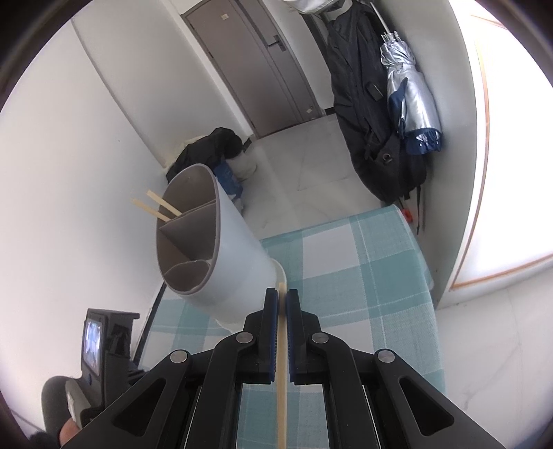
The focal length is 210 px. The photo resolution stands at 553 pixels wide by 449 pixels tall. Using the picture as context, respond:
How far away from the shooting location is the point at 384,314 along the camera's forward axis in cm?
19.0

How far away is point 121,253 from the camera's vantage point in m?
0.862

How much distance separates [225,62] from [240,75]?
24.9cm

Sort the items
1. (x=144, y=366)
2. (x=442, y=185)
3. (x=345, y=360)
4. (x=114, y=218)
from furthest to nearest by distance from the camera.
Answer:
(x=114, y=218)
(x=442, y=185)
(x=144, y=366)
(x=345, y=360)

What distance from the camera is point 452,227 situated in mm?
320

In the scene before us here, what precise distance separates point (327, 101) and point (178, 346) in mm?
2474

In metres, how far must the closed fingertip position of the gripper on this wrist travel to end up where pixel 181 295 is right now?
0.121

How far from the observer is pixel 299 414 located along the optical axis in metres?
0.154

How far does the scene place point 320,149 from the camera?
149.9 cm

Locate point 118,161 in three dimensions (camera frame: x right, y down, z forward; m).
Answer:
(-0.919, -0.439, 0.862)

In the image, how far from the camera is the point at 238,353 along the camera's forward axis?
68mm

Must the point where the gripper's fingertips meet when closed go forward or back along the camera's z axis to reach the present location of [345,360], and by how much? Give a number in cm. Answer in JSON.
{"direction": "back", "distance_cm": 6.6}

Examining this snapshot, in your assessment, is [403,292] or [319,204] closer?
[403,292]

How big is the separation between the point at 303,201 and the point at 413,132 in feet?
2.853

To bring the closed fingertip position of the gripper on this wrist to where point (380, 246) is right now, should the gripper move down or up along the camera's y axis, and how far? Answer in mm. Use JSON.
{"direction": "up", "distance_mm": 28}

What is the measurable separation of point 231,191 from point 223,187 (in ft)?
0.234

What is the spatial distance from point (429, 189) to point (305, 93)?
210.6 cm

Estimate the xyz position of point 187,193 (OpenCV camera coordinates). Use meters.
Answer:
(-0.112, -0.054, 0.228)

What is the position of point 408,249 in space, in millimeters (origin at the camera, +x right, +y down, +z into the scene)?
(151, 11, 224)

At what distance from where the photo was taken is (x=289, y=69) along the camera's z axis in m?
1.722

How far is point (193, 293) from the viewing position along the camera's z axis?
18.3cm

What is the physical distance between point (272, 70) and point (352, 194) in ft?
5.954

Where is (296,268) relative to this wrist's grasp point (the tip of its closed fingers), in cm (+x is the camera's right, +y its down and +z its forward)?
(1.7, 0.2, 15.8)

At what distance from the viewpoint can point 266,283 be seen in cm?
23.2

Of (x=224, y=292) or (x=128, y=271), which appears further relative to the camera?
(x=128, y=271)

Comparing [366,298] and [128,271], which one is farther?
[128,271]

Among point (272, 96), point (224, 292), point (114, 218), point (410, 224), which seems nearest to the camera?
point (224, 292)
